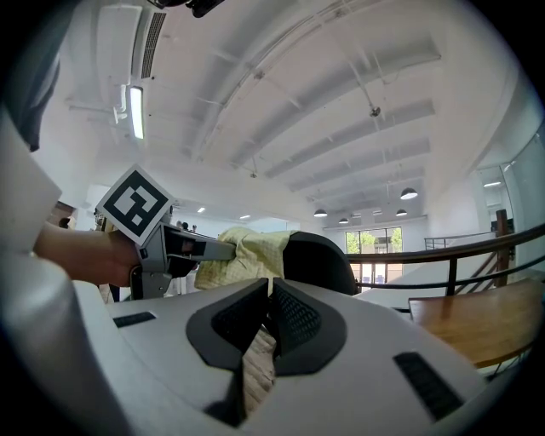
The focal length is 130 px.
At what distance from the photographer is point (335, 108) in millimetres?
2094

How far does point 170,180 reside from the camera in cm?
305.2

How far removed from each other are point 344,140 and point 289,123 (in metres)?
1.608

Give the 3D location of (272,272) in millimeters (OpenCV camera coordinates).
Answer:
(0, 77, 166)

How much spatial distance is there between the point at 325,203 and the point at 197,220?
6.411 metres

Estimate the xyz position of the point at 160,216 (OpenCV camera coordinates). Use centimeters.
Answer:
(-13.4, 0.1, 12.7)

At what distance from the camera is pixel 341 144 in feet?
9.825

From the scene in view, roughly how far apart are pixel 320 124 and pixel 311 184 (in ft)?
9.116

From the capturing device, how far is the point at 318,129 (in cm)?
273.8

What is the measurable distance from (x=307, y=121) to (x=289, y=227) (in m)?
4.900

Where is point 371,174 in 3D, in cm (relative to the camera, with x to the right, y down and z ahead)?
(378.3, -156.7, 403.6)

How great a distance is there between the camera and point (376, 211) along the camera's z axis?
5.553m

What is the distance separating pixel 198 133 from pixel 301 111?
2.400 m

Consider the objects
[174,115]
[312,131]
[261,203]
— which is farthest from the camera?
[261,203]

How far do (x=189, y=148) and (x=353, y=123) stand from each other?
427.4 cm

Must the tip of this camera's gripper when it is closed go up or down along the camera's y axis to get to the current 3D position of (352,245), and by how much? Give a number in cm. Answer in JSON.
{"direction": "down", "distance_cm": 156.2}

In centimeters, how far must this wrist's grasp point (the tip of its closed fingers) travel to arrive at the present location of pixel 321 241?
10.4

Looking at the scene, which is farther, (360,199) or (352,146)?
(360,199)

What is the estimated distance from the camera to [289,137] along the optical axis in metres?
3.096

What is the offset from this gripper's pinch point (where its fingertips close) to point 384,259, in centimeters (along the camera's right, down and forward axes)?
(79.9, 25.0, 60.3)

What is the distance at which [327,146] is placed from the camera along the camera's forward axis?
128.05 inches

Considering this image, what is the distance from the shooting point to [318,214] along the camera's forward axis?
482.2 cm

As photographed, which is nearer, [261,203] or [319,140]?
[319,140]

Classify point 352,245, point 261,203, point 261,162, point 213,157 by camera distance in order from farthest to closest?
1. point 352,245
2. point 261,203
3. point 261,162
4. point 213,157

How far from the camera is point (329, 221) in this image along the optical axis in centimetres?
752.9

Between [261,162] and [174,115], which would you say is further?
[261,162]

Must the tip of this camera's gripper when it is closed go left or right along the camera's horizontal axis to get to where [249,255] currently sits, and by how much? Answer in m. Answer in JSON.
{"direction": "left", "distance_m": 0.025}
